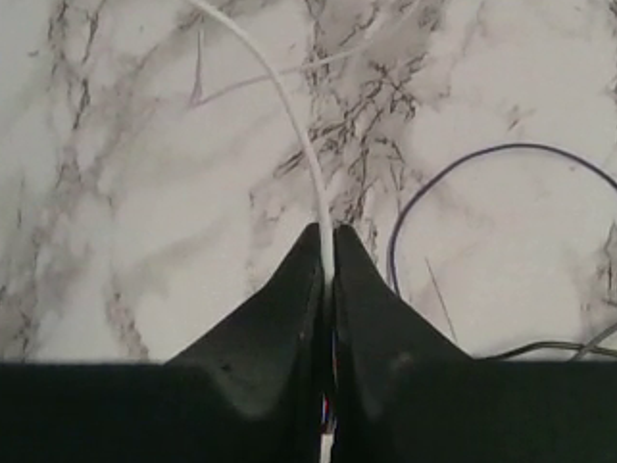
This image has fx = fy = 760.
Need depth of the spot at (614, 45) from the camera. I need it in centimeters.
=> 36.2 centimeters.
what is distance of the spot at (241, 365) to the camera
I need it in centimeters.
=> 8.3 centimeters.
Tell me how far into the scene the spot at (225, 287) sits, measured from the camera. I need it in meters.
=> 0.340 meters.
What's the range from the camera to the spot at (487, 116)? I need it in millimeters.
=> 356 millimeters.
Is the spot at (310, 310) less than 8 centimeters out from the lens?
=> No.
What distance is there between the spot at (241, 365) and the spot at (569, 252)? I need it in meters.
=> 0.273 meters.
